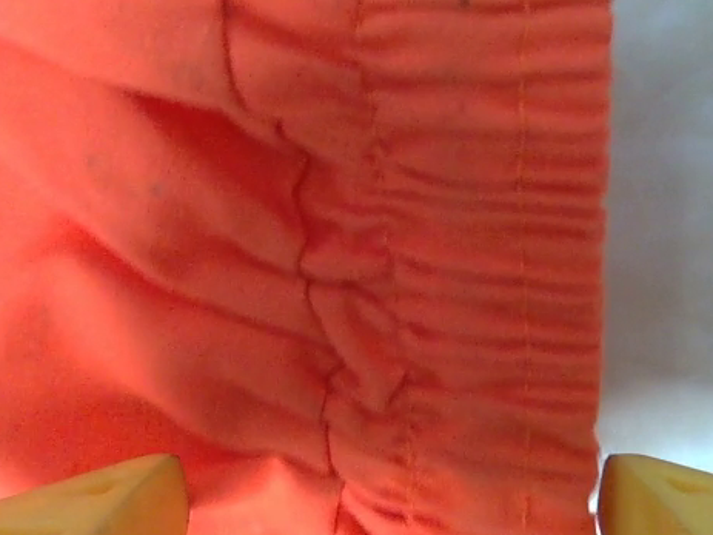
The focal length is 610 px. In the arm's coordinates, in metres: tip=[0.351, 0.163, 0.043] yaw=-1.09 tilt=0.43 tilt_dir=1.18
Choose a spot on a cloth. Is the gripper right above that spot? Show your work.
Cloth: at (305, 222)
Spot straight below the gripper: (394, 484)
Gap right in the picture ≈ -0.015 m
Gap up in the picture ≈ 0.039 m
Picture right, in the arm's axes = (cos(yaw), sin(yaw)) = (cos(-1.09), sin(-1.09)) = (0.462, -0.887)
Picture up, in the arm's axes = (-sin(yaw), cos(yaw)) = (0.887, 0.462)
Move = gap right × picture right + gap up × picture up = -0.015 × (0.462, -0.887) + 0.039 × (0.887, 0.462) = (0.028, 0.031) m
New position = tip + move = (0.351, 0.163) + (0.028, 0.031) = (0.379, 0.194) m
Distance to move = √(0.028² + 0.031²) = 0.042 m
Lined up (within 0.02 m)? 0.042 ≥ 0.02, so no
